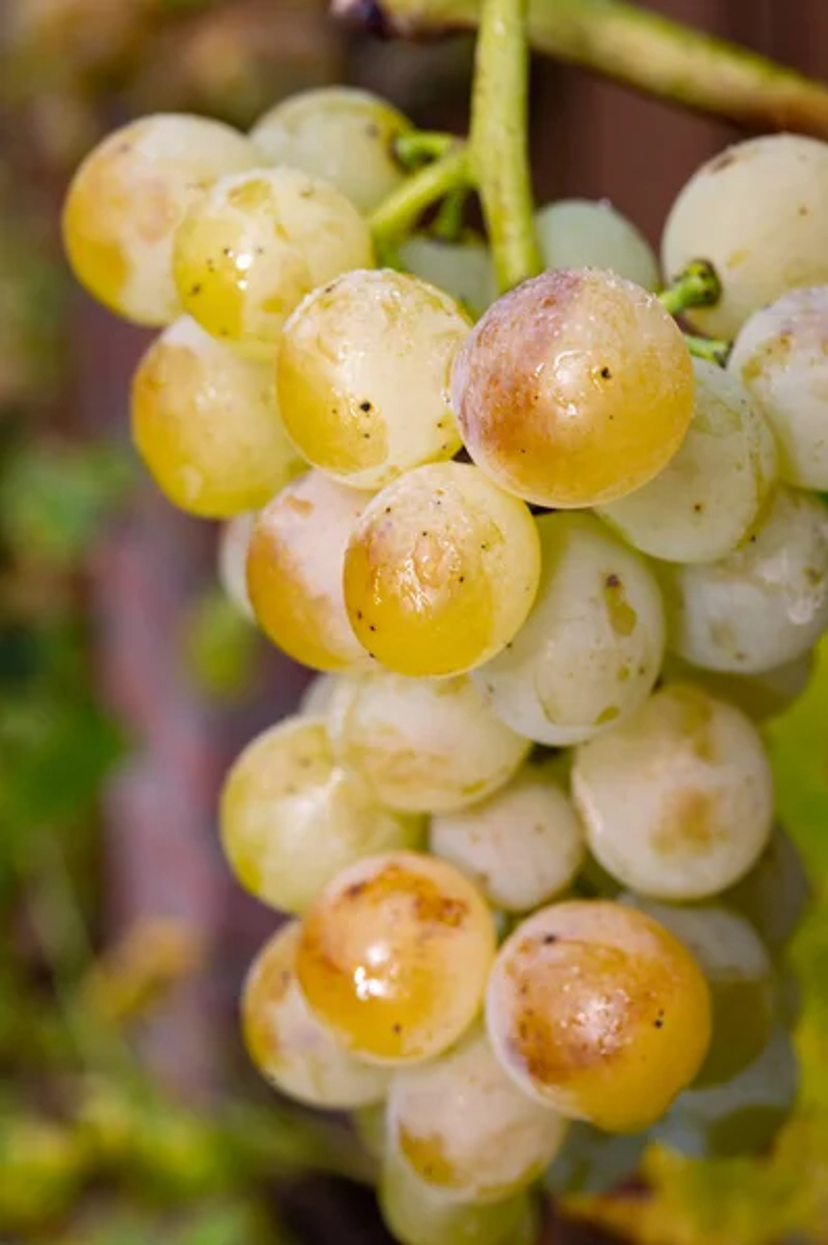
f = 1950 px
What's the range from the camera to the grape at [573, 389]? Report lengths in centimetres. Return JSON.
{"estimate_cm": 12.5}
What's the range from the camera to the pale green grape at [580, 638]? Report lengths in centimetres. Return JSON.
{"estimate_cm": 14.0}
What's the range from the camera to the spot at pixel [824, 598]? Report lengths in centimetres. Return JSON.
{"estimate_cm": 14.6}
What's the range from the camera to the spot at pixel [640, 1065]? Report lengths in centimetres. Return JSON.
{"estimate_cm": 14.2}
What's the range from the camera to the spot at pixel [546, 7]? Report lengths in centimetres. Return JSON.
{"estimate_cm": 16.4}
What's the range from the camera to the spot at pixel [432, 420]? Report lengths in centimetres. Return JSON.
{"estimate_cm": 13.8}
